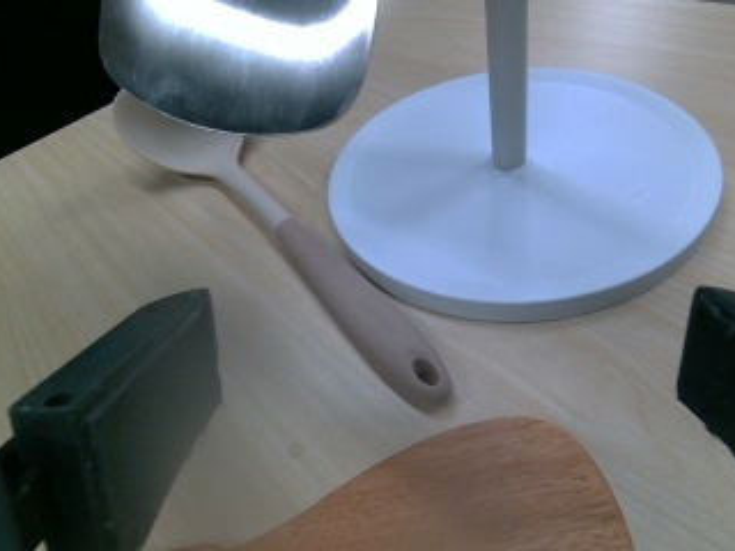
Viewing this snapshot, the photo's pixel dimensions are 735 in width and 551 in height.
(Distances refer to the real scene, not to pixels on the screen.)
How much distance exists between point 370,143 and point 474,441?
0.662 ft

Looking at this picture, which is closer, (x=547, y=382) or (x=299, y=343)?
(x=547, y=382)

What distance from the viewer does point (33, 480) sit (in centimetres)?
5.8

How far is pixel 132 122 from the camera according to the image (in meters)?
0.340

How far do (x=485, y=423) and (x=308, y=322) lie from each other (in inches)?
3.93

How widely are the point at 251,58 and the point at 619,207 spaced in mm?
178

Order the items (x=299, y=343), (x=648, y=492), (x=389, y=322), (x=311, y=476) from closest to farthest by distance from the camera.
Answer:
(x=648, y=492)
(x=311, y=476)
(x=389, y=322)
(x=299, y=343)

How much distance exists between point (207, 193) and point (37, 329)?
0.406 feet

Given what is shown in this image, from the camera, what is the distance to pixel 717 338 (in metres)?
0.076

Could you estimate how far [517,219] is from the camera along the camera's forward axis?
24.3 cm

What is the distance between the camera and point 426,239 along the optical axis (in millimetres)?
247

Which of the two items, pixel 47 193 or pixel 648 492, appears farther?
pixel 47 193

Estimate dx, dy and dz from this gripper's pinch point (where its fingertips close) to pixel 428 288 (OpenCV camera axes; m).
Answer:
(0.011, -0.001, 0.113)

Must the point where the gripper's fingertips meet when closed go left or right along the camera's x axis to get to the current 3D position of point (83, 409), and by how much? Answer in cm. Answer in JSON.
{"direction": "left", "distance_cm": 4.9}

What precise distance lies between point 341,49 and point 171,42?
0.067m

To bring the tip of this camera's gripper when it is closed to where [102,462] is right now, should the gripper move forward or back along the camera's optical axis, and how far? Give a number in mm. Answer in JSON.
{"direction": "back", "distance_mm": 50}

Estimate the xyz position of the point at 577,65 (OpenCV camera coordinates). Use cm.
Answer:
(15.3, -15.3, 35.1)

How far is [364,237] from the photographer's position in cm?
25.8

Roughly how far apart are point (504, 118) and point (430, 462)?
0.171 meters

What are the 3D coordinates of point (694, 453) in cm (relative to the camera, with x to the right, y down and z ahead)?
(11.2, 6.1, 16.3)

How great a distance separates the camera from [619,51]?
0.353 metres

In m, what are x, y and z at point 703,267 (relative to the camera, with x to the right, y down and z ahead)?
(0.151, -0.004, 0.213)

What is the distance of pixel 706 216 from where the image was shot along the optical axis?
216mm

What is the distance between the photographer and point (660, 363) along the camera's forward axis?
0.187m

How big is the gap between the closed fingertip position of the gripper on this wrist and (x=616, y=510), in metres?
0.098

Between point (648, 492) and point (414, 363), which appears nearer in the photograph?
point (648, 492)

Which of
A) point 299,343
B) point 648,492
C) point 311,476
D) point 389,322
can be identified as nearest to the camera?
point 648,492
